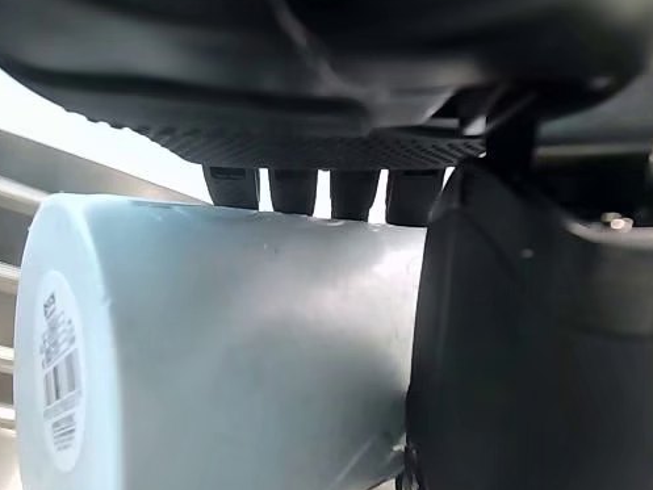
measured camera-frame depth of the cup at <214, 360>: 0.062 meters
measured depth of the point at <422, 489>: 0.075 meters
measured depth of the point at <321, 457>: 0.073 meters
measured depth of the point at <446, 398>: 0.066 meters
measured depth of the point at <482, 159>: 0.061 meters
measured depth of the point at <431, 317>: 0.069 meters
